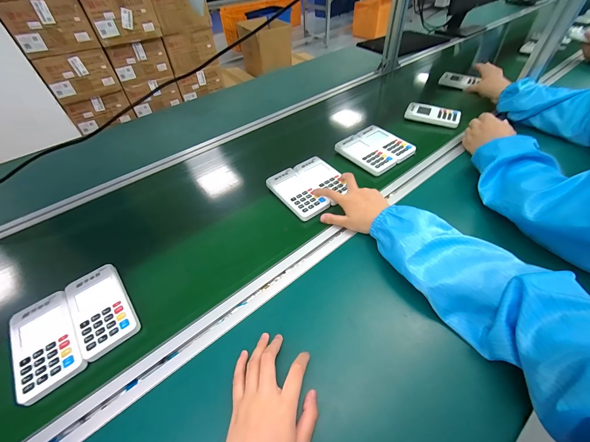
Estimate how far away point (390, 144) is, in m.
0.628
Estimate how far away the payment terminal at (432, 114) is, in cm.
72.2
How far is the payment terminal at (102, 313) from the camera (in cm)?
38.8
